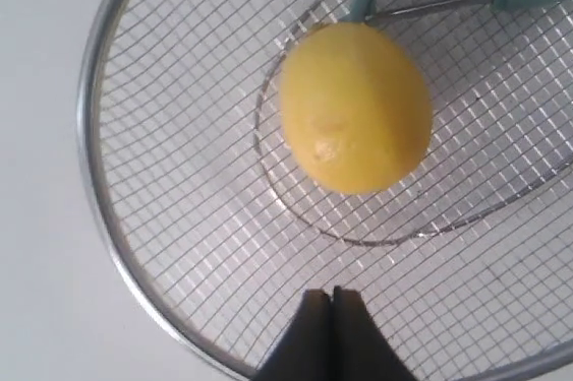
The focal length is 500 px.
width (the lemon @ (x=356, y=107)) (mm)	53
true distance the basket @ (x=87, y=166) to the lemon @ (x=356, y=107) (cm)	8.9
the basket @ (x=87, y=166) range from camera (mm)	162
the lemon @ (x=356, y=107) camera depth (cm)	16.3
